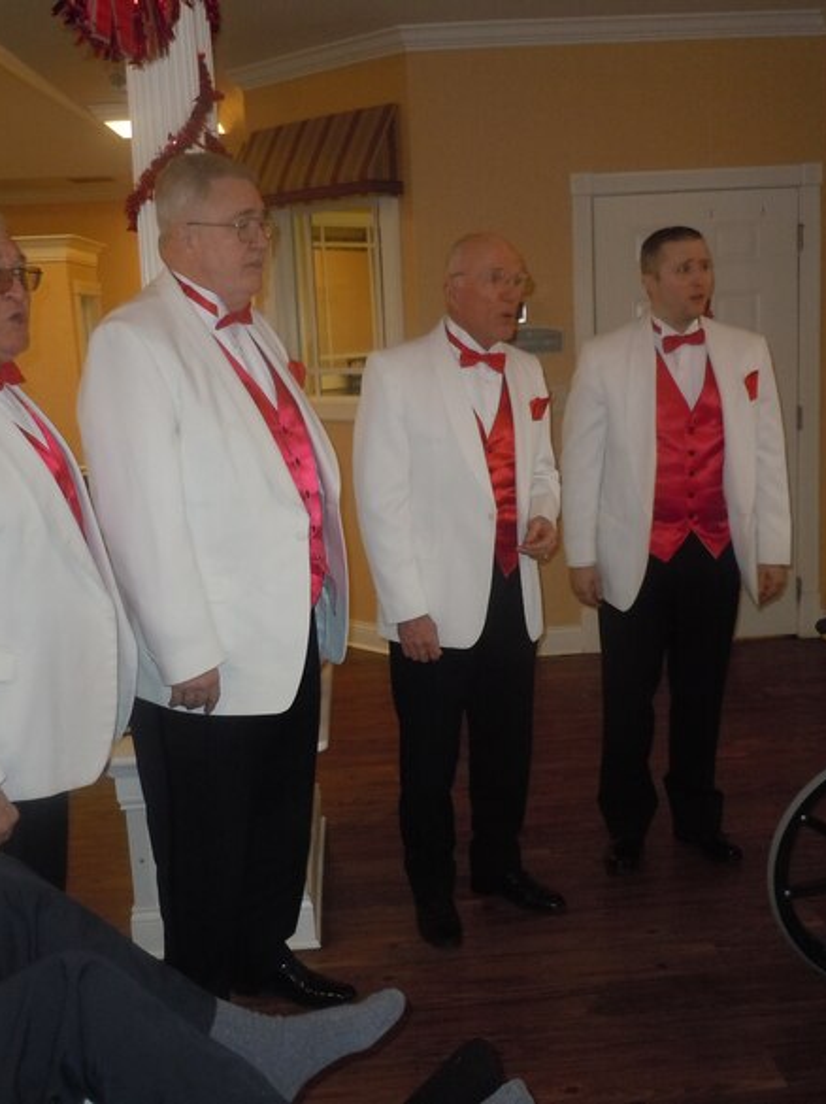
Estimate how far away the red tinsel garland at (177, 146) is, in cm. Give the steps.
Edge pixels: (209, 67), (128, 230)
Actual size ≈ 37.7 cm
Apparent size = √((209 − 128)² + (230 − 67)²) = 182 px
Focal length ≈ 1250 px
Distance = focal length × actual size ÷ apparent size = 1250 × 37.7 ÷ 182 = 258.9 cm
